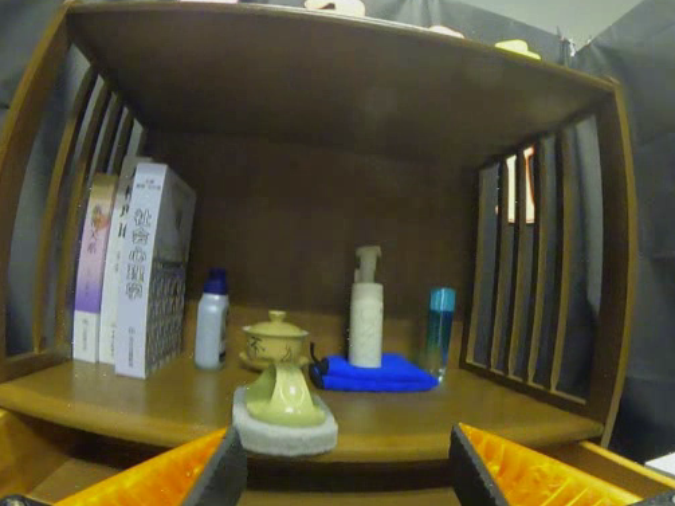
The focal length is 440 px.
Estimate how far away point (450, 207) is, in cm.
67.4
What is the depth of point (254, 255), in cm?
61.4
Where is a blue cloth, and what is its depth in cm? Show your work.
Pixel: (395, 379)
Endpoints: (322, 372), (427, 372)
Size in the image = 427 − 322 = 105 px
Physical size ≈ 11.9 cm
Distance from the camera = focal length × physical size / size in the image = 440 × 11.9 / 105 = 49.9 cm
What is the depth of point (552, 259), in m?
0.456
